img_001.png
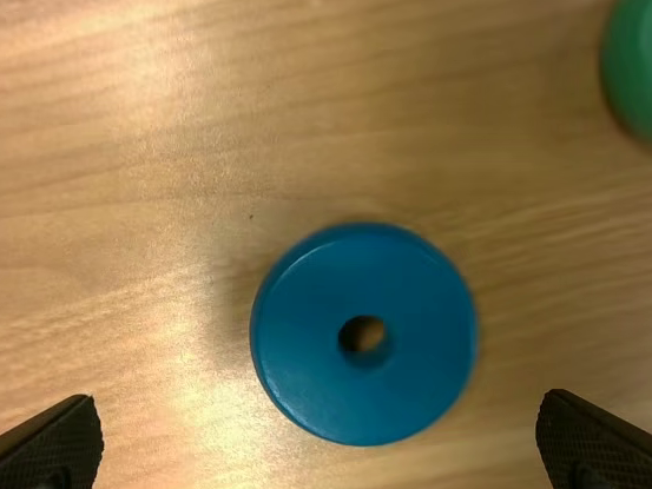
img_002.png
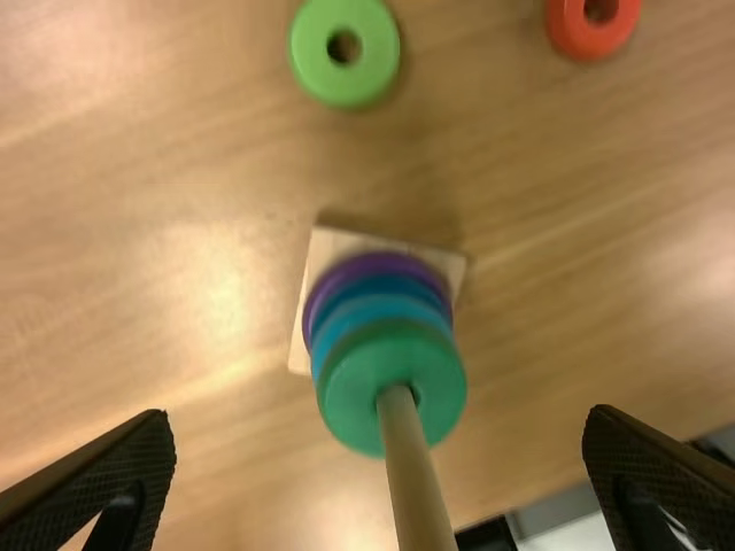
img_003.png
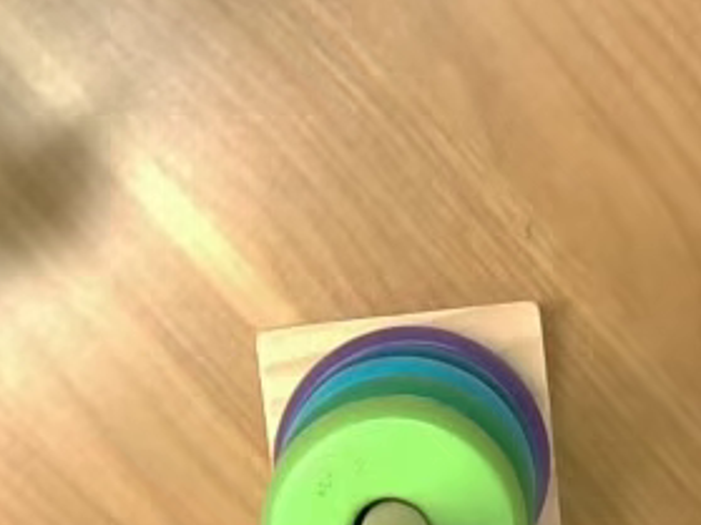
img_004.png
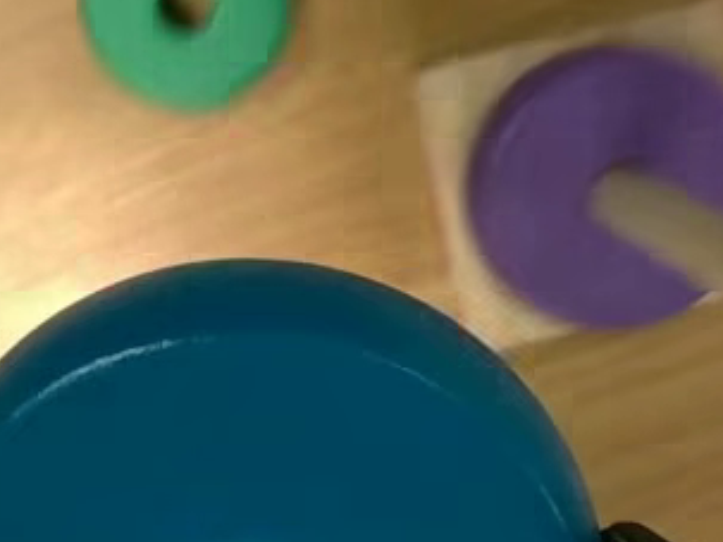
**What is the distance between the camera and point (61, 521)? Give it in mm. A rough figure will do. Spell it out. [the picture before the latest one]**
three hundred ten millimetres

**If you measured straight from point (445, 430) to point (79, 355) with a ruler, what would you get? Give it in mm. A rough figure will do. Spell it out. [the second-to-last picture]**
one hundred sixty-four millimetres

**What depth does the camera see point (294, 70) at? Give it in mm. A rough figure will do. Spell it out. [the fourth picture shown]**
two hundred seventy-one millimetres

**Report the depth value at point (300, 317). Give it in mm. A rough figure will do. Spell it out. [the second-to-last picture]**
three hundred seven millimetres

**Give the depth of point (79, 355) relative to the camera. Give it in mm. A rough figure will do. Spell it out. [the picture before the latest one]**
three hundred eleven millimetres

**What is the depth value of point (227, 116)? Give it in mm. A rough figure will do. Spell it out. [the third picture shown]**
three hundred ten millimetres

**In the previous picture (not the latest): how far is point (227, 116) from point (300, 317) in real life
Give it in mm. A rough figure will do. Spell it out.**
sixty-five millimetres

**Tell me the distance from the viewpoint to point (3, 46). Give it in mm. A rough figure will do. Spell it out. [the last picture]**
two hundred fifty-nine millimetres

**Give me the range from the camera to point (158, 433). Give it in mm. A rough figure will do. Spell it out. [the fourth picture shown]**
seventy-nine millimetres

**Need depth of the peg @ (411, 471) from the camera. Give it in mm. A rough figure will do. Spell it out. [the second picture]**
one hundred thirty-one millimetres

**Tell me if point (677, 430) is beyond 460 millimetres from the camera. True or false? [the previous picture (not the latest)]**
false

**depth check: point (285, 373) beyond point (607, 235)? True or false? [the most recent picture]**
false

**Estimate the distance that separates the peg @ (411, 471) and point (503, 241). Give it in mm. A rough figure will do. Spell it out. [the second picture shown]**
one hundred sixty-two millimetres

